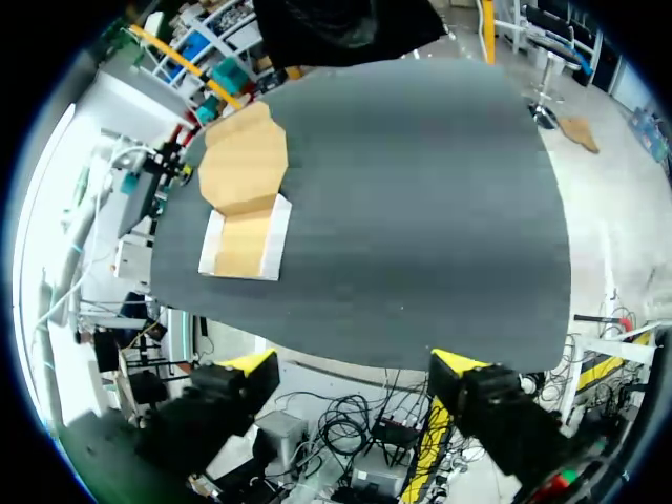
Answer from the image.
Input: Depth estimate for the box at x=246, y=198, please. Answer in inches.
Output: 14.3 inches from the camera.
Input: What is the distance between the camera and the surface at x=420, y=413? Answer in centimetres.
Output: The surface at x=420, y=413 sits about 80.2 centimetres away.
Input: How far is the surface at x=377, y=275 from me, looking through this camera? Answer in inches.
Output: That's 12.0 inches.
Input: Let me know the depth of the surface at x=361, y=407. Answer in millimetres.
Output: Maybe 885 millimetres.
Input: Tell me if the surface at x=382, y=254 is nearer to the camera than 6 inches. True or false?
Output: false
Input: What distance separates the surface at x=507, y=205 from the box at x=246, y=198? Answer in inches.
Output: The distance is about 17.4 inches.
